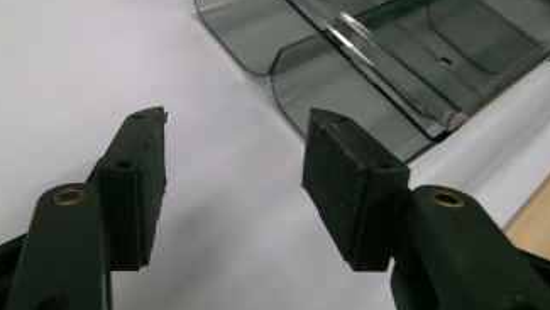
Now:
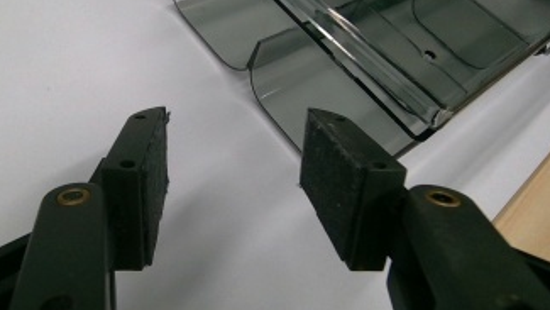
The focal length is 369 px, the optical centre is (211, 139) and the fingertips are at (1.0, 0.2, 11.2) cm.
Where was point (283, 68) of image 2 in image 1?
[303, 74]
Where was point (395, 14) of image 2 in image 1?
[410, 21]
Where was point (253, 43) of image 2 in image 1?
[274, 50]
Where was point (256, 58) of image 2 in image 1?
[277, 64]
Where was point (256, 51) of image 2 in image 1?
[277, 58]
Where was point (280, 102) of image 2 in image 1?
[300, 106]
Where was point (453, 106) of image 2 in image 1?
[469, 109]
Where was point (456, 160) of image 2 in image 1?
[471, 162]
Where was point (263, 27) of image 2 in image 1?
[284, 36]
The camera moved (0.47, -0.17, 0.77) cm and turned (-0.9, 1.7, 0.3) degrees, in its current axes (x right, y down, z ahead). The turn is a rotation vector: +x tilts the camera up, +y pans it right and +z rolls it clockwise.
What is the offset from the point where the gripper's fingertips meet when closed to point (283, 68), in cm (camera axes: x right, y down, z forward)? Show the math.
In image 1: (303, 74)
Lens distortion: small
With the camera's turn undone = (303, 74) rotated by (0.9, -1.7, -0.3) degrees = (291, 68)
Disparity in x = 291 - 283 = 8 px, too small to triangulate
Estimated depth ~ 13.0 cm
Right of the camera = (x - centre x) * depth / focal length = (283 - 211) * 13.0 / 369 = 2.5 cm
Down from the camera = (y - centre y) * depth / focal length = (68 - 139) * 13.0 / 369 = -2.5 cm
From the fingertips = (right, down, depth) - fingertips = (2.5, -2.5, 13.0) - (1.0, 0.2, 11.2) = (1.5, -2.7, 1.8) cm
Would closing now pinch that exact spot? no
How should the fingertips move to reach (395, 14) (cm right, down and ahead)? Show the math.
In image 1: (410, 21)
Lens distortion: small
With the camera's turn undone = (410, 21) rotated by (0.9, -1.7, -0.3) degrees = (396, 15)
Disparity in x = 396 - 395 = 1 px, too small to triangulate
Estimated depth ~ 19.5 cm
Right of the camera = (x - centre x) * depth / focal length = (395 - 211) * 19.5 / 369 = 9.7 cm
Down from the camera = (y - centre y) * depth / focal length = (14 - 139) * 19.5 / 369 = -6.6 cm
From the fingertips = (right, down, depth) - fingertips = (9.7, -6.6, 19.5) - (1.0, 0.2, 11.2) = (8.7, -6.8, 8.3) cm
Would closing now pinch that exact spot? no
